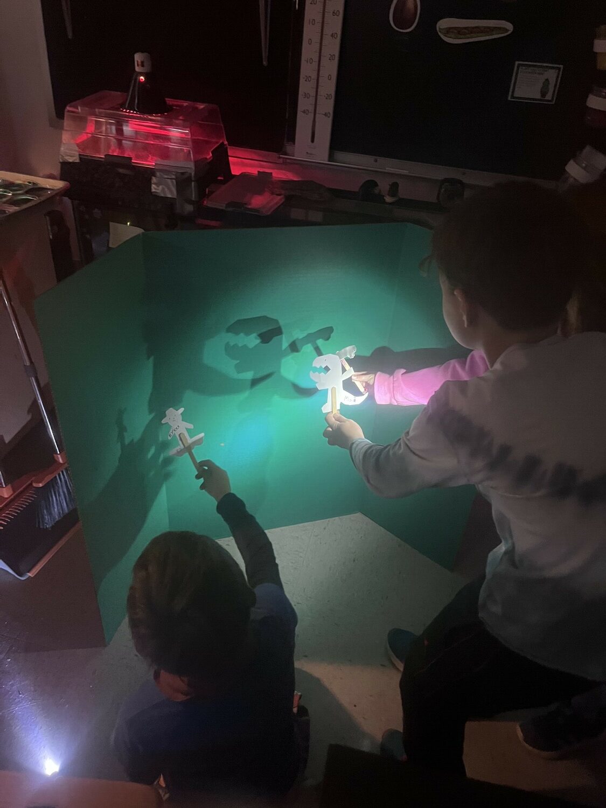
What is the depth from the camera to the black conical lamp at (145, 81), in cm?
134.5
